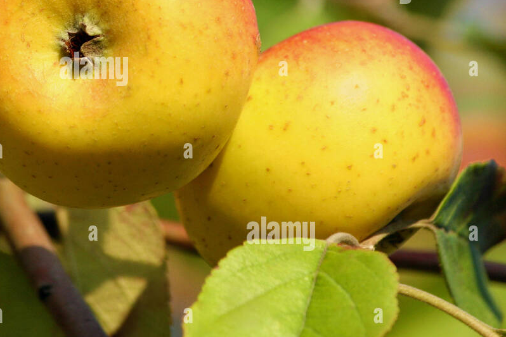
- Would pixel column 214, row 240 be farther from the viewpoint than pixel column 114, row 120? (yes/no)
- yes
- Give an estimate of the distance between the apple seen at column 94, row 31 and the green leaf seen at column 295, row 300.
- about 7.7 centimetres
- How far from the camera would you say the apple seen at column 94, row 31 is?
- about 27.8 centimetres
- How far is the green leaf seen at column 295, row 300 from me, looking through this camera?
- about 28.2 centimetres
